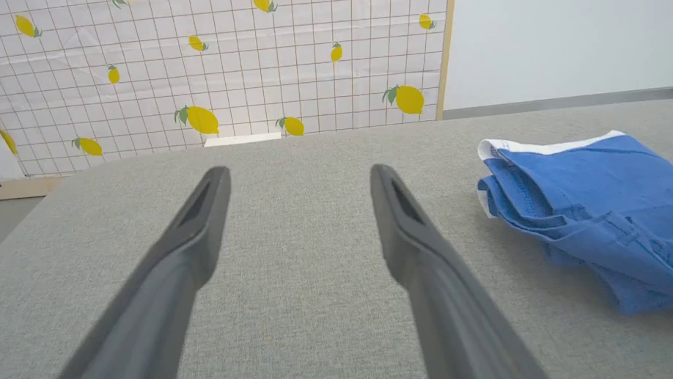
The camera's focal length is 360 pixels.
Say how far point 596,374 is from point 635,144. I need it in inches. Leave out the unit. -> 7.9
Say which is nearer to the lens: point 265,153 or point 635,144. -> point 635,144
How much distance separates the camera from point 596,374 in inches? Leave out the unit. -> 9.3
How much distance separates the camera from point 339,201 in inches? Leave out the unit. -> 14.2
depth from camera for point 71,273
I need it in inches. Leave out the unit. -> 11.7
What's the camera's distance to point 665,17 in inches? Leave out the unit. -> 46.4
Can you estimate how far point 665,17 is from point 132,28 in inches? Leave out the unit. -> 63.0
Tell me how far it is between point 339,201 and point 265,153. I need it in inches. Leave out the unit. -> 5.9
